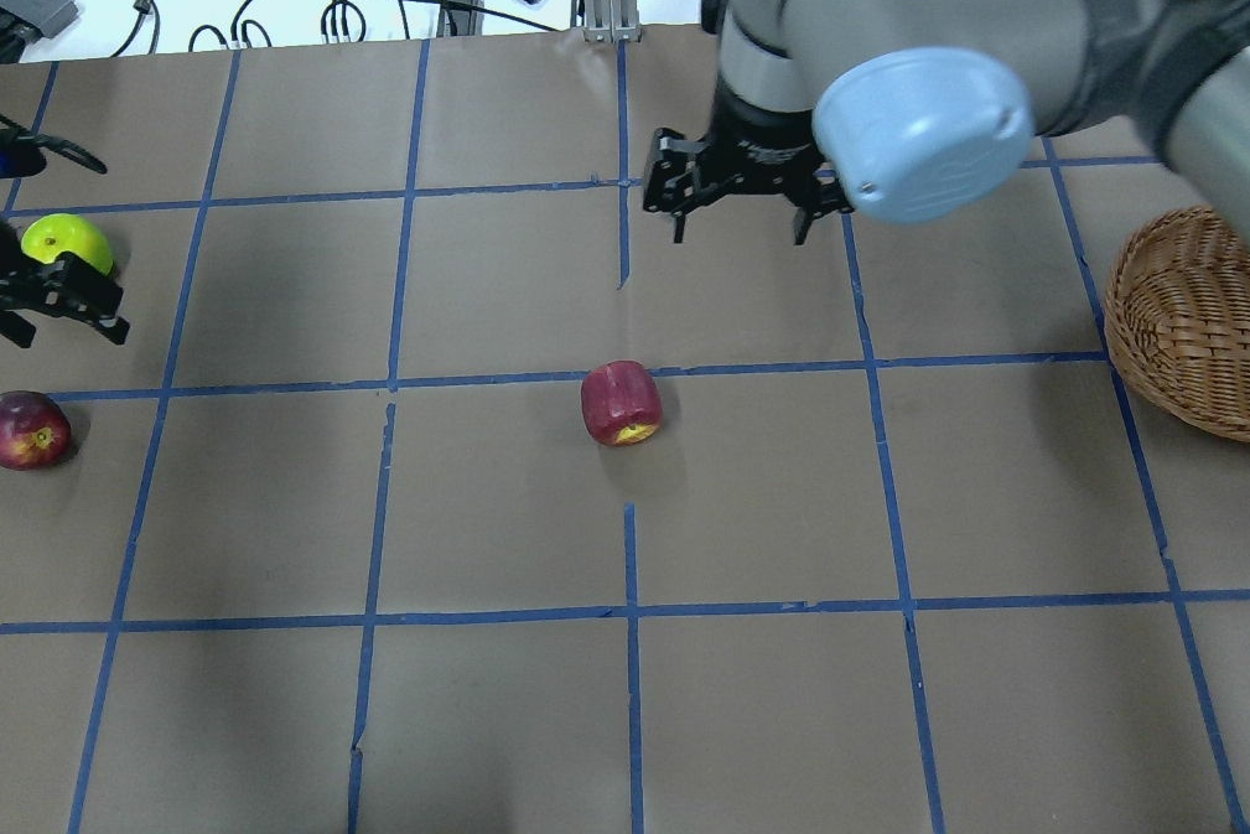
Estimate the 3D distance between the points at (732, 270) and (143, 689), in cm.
69.6
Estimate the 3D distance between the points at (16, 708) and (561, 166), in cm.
75.2
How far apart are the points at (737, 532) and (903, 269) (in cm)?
34.0
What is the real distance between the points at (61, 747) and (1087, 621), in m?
0.914
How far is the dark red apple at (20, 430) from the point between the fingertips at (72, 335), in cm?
13.4
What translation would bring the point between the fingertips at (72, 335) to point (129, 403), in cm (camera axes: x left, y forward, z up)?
2.6, 13.9, -6.3
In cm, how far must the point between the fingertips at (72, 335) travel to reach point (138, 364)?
15.9
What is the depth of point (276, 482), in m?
0.858
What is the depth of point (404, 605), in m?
0.798
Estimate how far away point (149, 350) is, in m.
0.928
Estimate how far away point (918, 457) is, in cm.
83.3
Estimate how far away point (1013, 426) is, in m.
0.837
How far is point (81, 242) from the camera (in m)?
0.912
